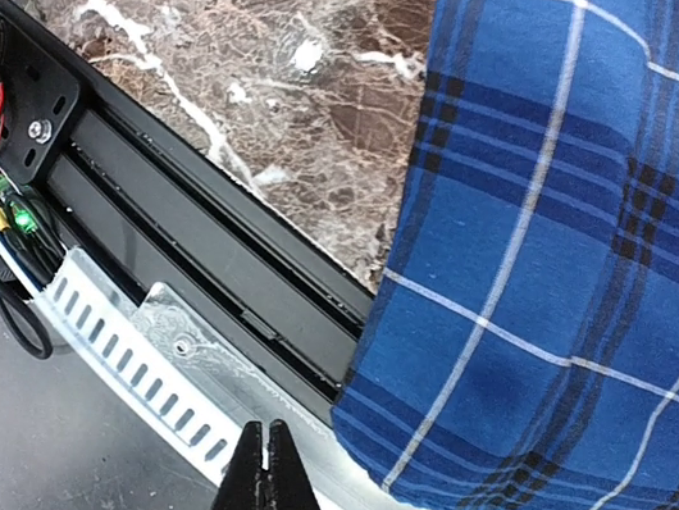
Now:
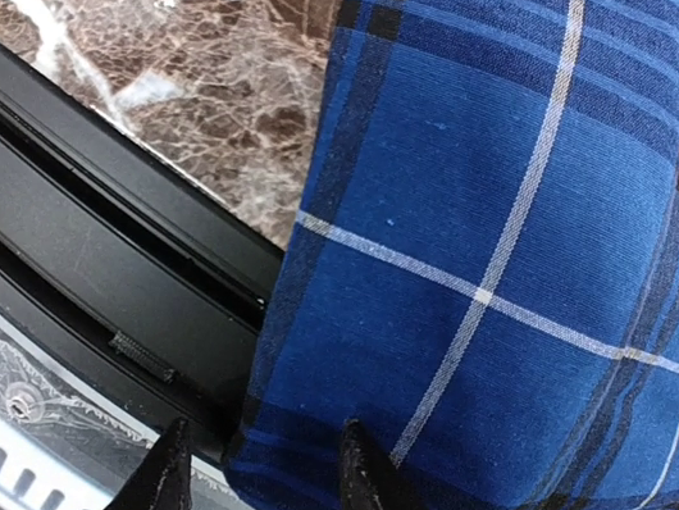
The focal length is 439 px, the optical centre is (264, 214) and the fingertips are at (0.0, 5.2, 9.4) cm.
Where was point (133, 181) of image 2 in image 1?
[262, 224]
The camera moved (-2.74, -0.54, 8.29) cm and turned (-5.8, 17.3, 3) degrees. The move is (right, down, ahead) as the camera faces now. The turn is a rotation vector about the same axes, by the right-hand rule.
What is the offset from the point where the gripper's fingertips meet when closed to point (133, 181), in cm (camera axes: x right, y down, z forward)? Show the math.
Match in image 1: (262, 224)
Lens distortion: small
Without the rotation = (262, 224) rotated by (5.8, -17.3, -3) degrees = (124, 182)
Shift in x = 124 - 133 = -9 px, too small to triangulate
Depth by eye: about 9.8 cm
Right of the camera = (x - centre x) * depth / focal length = (133 - 264) * 9.8 / 439 = -2.9 cm
Down from the camera = (y - centre y) * depth / focal length = (181 - 214) * 9.8 / 439 = -0.7 cm
Offset = (right, down, depth) - fingertips = (-2.9, -0.7, 9.8) - (0.0, 5.2, 9.4) = (-2.9, -5.9, 0.4) cm
Between the fingers? no
